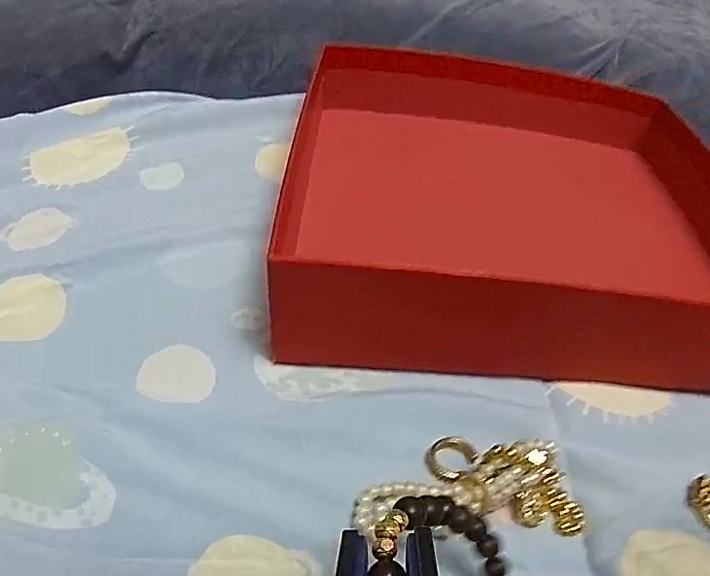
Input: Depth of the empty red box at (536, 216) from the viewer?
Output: 32.1 centimeters
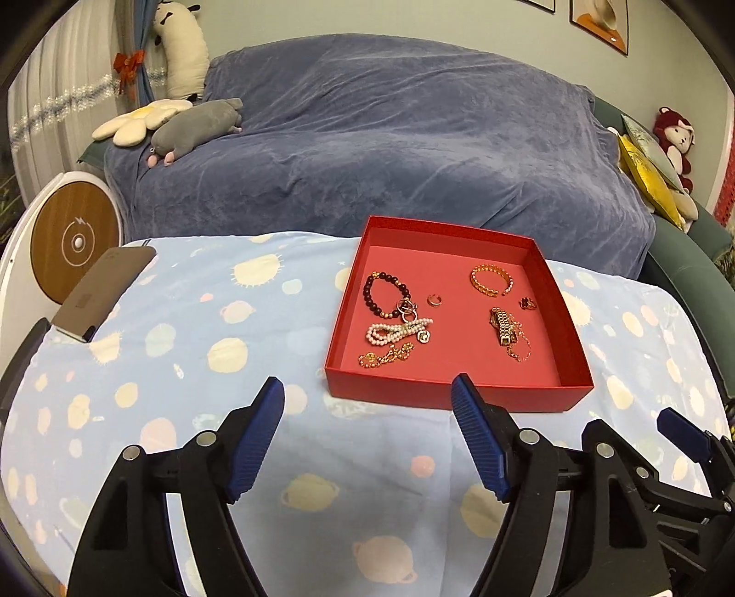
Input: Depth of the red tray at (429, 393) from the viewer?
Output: 21.6 centimeters
